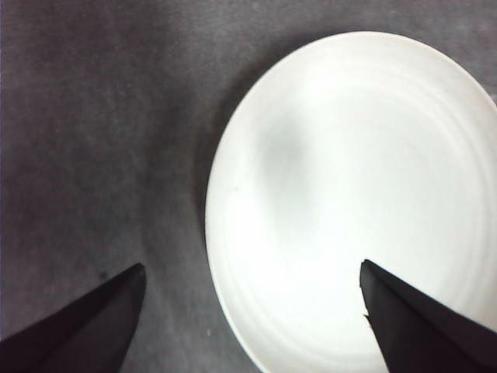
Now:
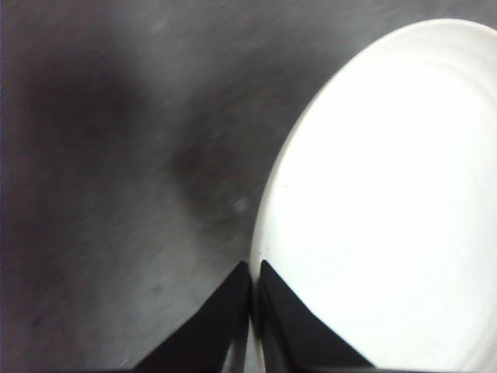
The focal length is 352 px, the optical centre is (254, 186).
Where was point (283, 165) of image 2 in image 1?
moved
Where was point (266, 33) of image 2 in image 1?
out of view
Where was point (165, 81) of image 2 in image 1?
out of view
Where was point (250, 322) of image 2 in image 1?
on the gripper
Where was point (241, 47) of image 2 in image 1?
out of view
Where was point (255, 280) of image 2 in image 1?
on the gripper
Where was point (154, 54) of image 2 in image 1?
out of view
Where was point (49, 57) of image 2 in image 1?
out of view
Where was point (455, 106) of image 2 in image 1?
out of view
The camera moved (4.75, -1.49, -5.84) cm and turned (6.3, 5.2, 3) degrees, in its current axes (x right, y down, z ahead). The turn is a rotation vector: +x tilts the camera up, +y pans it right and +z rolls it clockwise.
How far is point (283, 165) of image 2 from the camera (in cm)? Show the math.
Match in image 1: it moved, so can't triangulate
Depth: about 12.6 cm
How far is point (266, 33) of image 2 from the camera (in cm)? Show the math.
Match in image 1: out of view, so can't triangulate
Depth: about 31.3 cm
